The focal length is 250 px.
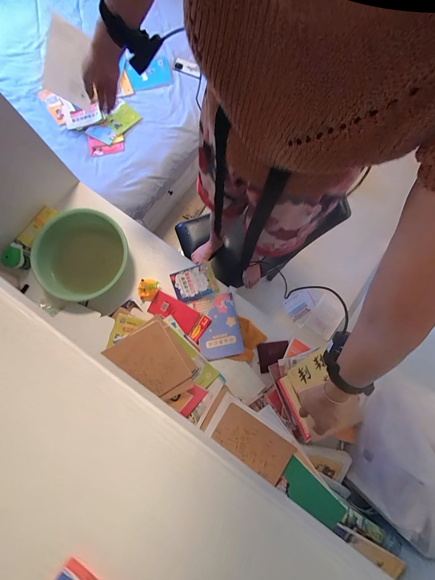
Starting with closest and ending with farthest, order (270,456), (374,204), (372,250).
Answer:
(270,456) < (374,204) < (372,250)

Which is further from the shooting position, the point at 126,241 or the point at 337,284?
the point at 337,284

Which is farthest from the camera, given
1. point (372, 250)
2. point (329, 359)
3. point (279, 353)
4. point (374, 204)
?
point (372, 250)

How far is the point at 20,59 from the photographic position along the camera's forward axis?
116.4 cm

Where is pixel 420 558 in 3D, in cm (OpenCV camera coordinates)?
(46.0, 61.0, 57.6)

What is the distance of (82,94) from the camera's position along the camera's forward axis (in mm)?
1013

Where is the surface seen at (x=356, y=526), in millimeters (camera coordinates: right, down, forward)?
(340, 581, 621)

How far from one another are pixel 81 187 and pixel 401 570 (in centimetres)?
139.4

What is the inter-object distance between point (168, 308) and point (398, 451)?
0.735 metres

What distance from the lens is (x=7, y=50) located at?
45.32 inches

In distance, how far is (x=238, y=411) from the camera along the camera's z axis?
0.632m

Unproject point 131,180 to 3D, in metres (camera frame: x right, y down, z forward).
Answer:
(-0.423, -0.535, 1.202)

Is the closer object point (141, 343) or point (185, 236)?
point (141, 343)

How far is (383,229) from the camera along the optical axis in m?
1.471

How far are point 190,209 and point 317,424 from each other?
55.37 inches

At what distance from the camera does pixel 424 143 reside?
0.534 feet

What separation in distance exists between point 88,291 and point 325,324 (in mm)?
1390

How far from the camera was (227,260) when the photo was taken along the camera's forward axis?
114.6cm

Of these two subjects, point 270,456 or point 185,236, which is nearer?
point 270,456

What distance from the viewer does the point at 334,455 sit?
2.335 ft

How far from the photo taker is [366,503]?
0.710m

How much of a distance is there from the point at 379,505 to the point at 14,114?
1332 mm

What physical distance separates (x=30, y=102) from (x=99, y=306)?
1.107m
